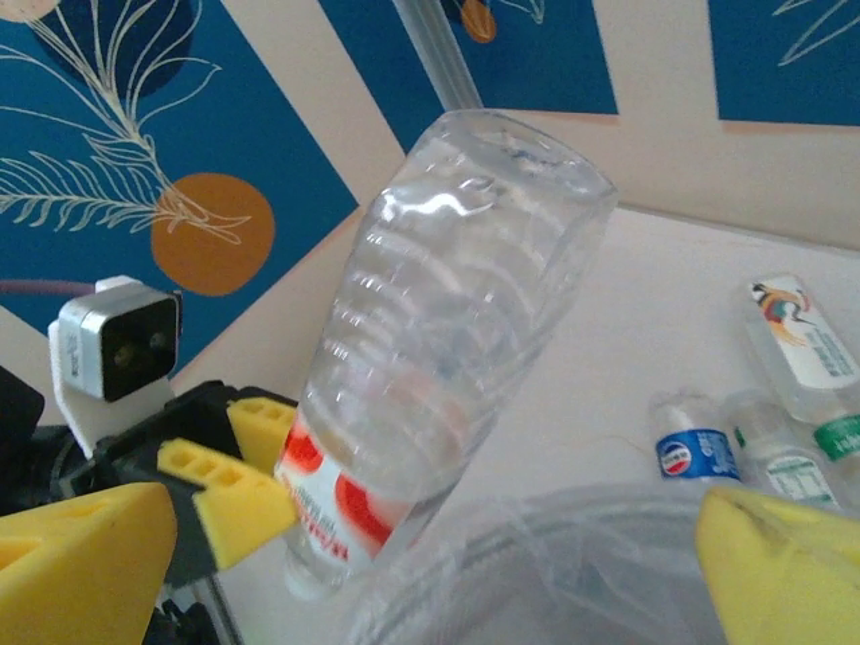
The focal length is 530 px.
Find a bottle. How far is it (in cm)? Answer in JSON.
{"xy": [444, 323], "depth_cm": 15.3}
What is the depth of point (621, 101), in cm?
63.1
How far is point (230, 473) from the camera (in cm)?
21.6
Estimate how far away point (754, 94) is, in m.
0.51
